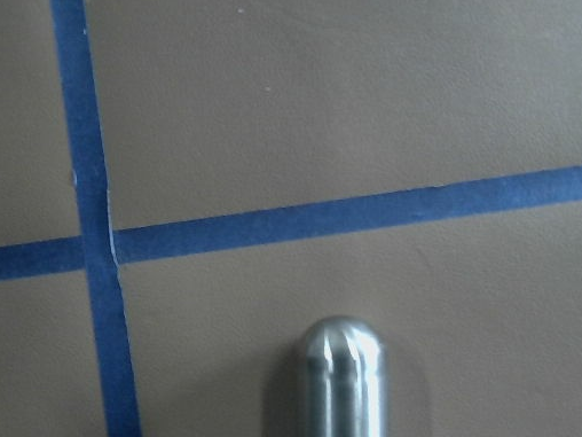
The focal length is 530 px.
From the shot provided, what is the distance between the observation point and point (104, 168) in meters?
0.16

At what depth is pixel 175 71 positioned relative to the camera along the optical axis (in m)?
0.16

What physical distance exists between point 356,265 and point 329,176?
27mm

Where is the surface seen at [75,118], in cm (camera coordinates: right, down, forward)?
(-6.3, -2.9, 15.9)

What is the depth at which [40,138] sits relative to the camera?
159 millimetres

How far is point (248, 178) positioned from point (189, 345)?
5.2 centimetres

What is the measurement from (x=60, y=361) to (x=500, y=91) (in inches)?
5.93

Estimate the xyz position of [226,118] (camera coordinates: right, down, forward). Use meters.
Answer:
(-0.019, -0.029, 0.157)

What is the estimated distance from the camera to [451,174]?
15.4 centimetres

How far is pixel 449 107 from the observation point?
0.505 ft

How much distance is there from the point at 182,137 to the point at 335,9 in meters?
0.06

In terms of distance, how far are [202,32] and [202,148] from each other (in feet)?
0.11

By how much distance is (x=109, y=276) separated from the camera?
0.16m

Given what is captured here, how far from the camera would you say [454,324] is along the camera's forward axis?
15.3cm

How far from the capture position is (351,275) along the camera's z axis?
15.4 centimetres

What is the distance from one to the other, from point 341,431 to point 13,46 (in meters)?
0.14

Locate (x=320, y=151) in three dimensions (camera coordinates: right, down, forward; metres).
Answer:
(0.009, -0.019, 0.155)

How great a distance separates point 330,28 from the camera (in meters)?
0.16
